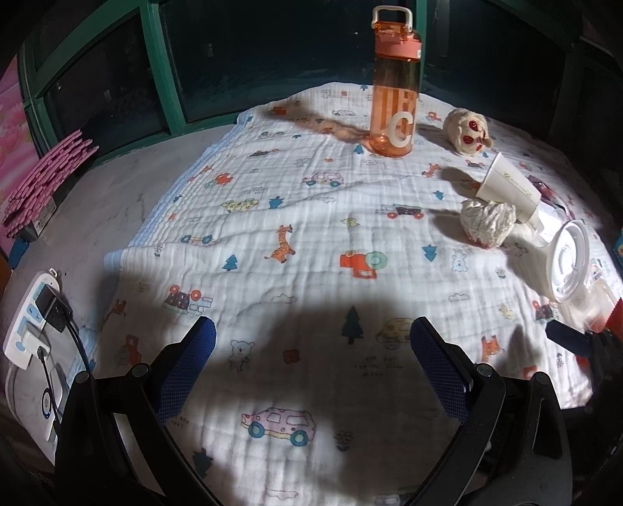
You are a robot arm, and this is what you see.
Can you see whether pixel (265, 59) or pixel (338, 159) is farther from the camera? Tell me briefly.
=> I think pixel (265, 59).
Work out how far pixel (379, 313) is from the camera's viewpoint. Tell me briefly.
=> 18.4 centimeters.
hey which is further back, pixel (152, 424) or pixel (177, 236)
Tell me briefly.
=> Pixel (177, 236) is farther.
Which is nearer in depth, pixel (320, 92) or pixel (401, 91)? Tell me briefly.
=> It looks like pixel (401, 91) is nearer.
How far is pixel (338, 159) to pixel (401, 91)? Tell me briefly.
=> Straight line: 14.1 centimeters.
